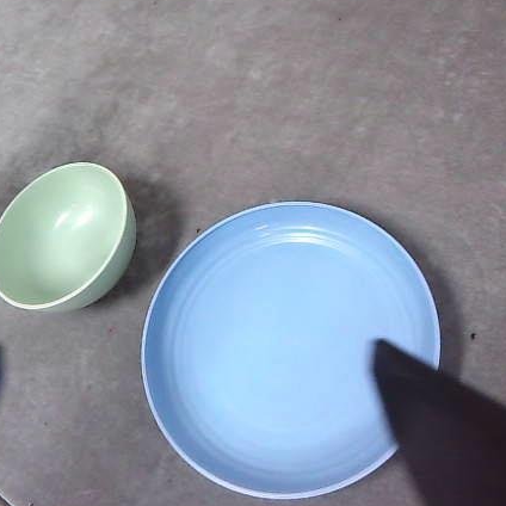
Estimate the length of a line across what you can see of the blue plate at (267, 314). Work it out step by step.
Real size ≈ 19.6 cm
Opposite edges: (219, 482), (353, 214)
Size in the image = sqrt((353 - 219)^2 + (482 - 214)^2) = 300 px
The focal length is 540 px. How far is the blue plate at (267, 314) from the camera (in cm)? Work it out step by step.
Distance from the camera = focal length * real size / size in the image = 540 * 19.6 / 300 = 35.3 cm
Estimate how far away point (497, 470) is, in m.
0.080
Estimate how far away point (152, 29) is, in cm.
61.7
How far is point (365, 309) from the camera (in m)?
0.363
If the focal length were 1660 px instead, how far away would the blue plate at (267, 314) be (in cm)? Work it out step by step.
Distance from the camera = focal length * real size / size in the image = 1660 * 19.6 / 300 = 108.5 cm
